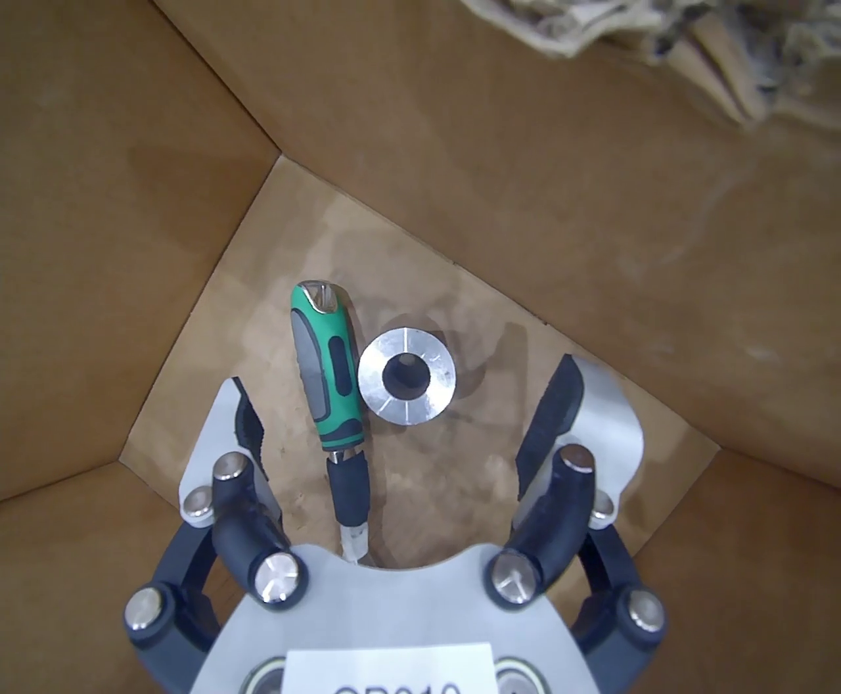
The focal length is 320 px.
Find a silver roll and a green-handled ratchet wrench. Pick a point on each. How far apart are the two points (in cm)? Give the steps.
Silver roll: at (395, 384), depth ≈ 13.5 cm
Green-handled ratchet wrench: at (319, 317), depth ≈ 15.1 cm
Difference across the image ≈ 4.7 cm
Depth difference = 15.1 - 13.5 = 1.6 cm
Total distance = sqrt(difference across the image^2 + depth difference^2) = sqrt(4.7^2 + 1.6^2) = 5.0 cm
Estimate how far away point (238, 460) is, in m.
0.083
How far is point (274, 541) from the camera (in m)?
0.068
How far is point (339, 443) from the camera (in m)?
0.155
